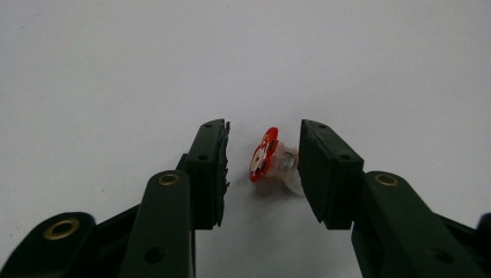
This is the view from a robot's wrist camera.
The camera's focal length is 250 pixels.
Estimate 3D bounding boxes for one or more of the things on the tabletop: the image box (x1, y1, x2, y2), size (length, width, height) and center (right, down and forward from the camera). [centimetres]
red and clear plastic toy: [250, 127, 305, 196]; [2.5, 2.0, 1.8]; [1.5, 1.0, 11.1] cm

